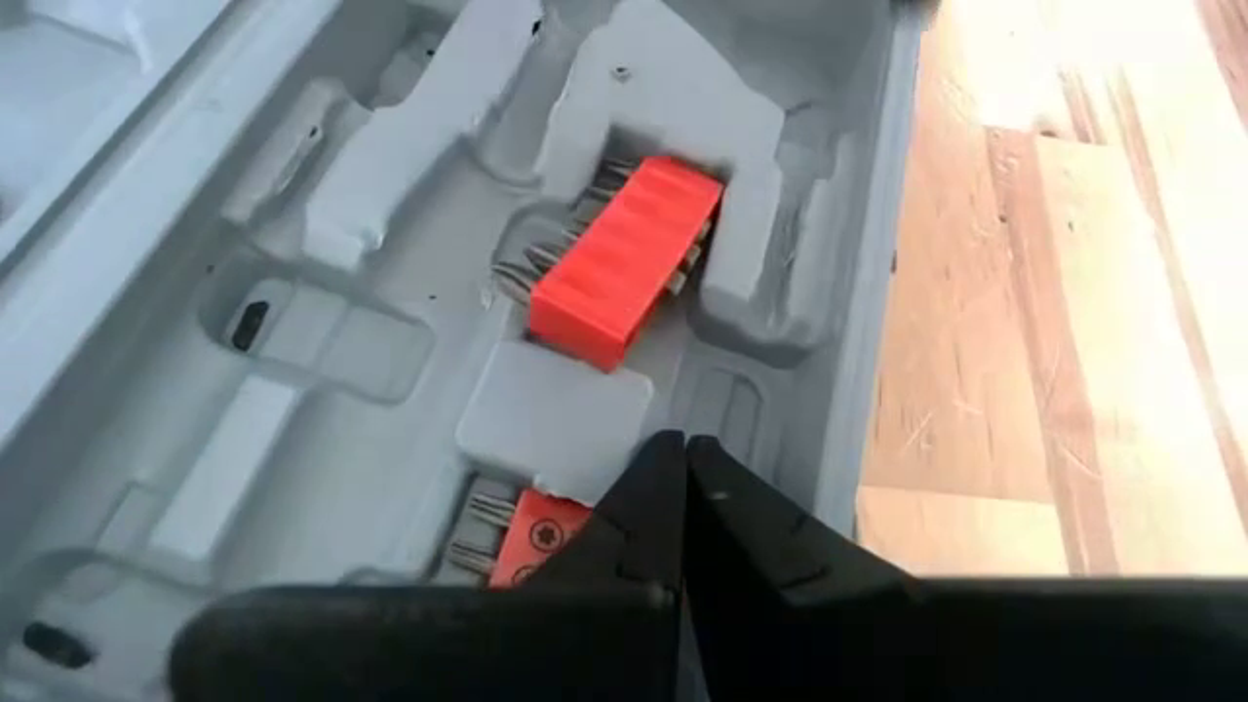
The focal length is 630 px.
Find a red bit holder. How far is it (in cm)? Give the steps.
Pixel: (599, 289)
Edge pixels: (585, 233), (665, 282)
Size in pixels = √((665 - 585)² + (282 - 233)²) = 94 px
Actual size ≈ 1.7 cm
Distance from the camera = focal length × actual size / size in pixels = 630 × 1.7 / 94 = 11.4 cm
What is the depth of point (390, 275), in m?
0.116
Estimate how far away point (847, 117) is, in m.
0.145
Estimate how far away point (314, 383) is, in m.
0.109
